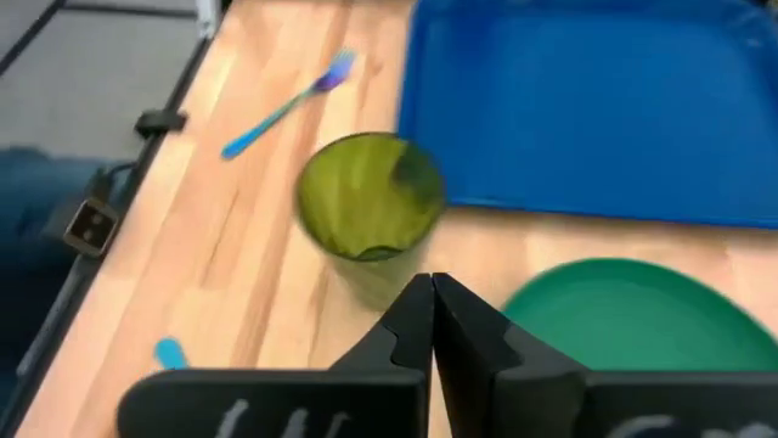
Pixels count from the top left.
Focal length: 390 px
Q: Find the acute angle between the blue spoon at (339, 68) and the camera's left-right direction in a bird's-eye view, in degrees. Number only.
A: 52
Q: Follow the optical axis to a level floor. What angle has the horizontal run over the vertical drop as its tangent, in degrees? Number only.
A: 28
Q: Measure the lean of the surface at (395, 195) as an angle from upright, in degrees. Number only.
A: 13
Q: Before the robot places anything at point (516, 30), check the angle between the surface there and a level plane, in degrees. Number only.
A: 1
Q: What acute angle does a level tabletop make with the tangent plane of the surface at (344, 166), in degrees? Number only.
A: 71
